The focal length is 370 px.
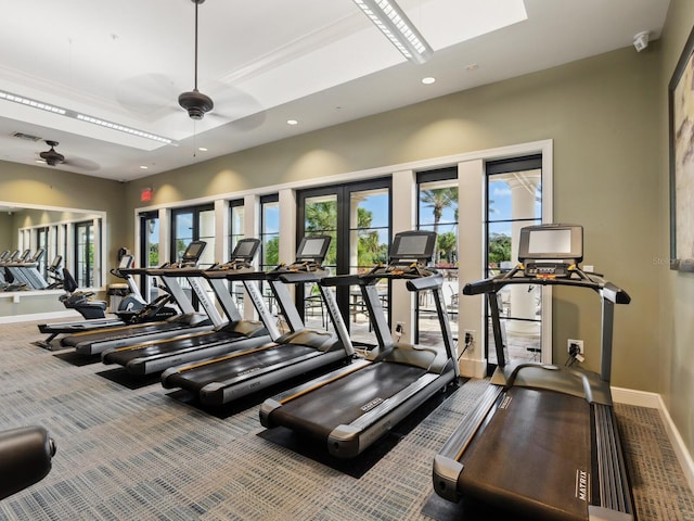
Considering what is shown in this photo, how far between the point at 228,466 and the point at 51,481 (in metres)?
1.03

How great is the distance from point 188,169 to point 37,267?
402 cm

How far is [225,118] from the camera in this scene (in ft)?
18.1

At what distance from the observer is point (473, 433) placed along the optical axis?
224 cm

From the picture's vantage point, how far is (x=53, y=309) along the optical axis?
26.8ft

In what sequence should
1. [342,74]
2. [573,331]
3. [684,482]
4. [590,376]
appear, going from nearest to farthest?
[684,482] < [590,376] < [573,331] < [342,74]

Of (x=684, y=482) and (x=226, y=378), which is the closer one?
(x=684, y=482)

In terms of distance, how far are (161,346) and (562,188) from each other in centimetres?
492

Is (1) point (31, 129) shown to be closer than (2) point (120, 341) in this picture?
No

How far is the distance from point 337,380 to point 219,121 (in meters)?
4.37

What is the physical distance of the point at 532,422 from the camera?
7.85 feet

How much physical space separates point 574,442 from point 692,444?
2.46 ft

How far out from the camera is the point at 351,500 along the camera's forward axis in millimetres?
2035

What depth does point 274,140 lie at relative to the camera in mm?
6215

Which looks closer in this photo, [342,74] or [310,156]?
[342,74]

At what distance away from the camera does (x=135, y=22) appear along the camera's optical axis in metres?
3.87

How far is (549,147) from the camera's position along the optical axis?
3.79 metres

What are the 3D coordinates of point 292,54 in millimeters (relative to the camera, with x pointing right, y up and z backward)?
(-676, 2537, -4523)

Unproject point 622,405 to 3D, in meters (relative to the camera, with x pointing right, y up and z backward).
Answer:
(2.53, -1.33, -3.36)

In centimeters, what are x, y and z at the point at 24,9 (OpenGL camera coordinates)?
(-327, 254, -371)

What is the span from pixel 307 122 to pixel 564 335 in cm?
429

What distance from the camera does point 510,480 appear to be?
5.91 ft

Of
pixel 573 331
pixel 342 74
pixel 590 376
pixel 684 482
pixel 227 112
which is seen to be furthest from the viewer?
pixel 227 112
